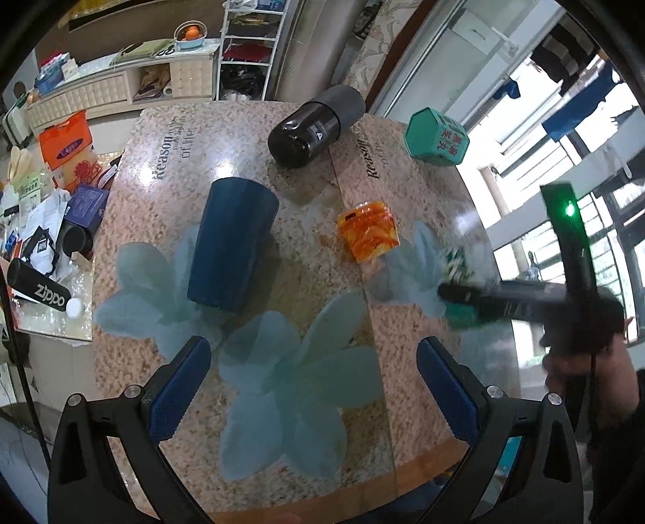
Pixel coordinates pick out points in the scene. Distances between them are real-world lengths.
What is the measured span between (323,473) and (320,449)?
0.112 ft

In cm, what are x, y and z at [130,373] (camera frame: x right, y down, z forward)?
(-19.7, 11.2, 18.7)

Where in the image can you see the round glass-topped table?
(250, 137)

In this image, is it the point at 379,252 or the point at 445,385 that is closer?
the point at 445,385

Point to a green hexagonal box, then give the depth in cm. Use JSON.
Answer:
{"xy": [437, 137], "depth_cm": 35.9}

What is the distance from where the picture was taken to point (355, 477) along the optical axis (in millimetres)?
213

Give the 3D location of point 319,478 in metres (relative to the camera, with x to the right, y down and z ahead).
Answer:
(0.003, 0.238, 0.204)

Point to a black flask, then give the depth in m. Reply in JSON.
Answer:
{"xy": [315, 125], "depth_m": 0.282}

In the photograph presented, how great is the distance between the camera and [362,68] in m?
1.080

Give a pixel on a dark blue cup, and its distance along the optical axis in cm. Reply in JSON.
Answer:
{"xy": [232, 248], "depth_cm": 20.7}

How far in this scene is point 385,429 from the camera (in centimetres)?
24.5

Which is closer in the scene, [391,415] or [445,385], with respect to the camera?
[445,385]

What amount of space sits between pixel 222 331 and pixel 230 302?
54 millimetres

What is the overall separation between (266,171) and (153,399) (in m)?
0.313

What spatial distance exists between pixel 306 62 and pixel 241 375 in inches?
63.01

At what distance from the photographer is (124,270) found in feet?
0.724

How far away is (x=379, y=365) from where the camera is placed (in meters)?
0.272

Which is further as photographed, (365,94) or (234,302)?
(365,94)

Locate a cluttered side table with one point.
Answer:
[44, 250]

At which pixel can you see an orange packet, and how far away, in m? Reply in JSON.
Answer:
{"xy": [369, 230], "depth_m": 0.260}

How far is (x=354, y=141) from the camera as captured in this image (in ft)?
1.291

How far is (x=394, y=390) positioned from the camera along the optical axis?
0.872 feet

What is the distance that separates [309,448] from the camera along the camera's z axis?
0.217 metres
